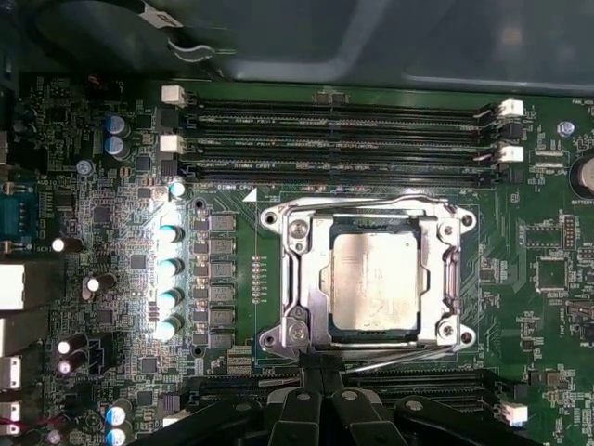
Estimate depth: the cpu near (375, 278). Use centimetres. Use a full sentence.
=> The camera sees the cpu near (375, 278) at a depth of 16.7 cm.
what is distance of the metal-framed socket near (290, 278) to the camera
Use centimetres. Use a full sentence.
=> The metal-framed socket near (290, 278) lies at roughly 16.7 cm from the camera.
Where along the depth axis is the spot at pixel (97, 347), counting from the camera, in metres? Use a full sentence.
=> The spot at pixel (97, 347) is at a depth of 0.156 m.
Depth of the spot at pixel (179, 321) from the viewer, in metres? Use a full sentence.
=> In camera coordinates, the spot at pixel (179, 321) has a depth of 0.167 m.
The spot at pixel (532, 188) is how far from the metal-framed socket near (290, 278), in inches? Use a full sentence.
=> distance from the metal-framed socket near (290, 278) to the spot at pixel (532, 188) is roughly 5.1 in
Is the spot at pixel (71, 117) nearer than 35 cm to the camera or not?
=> yep
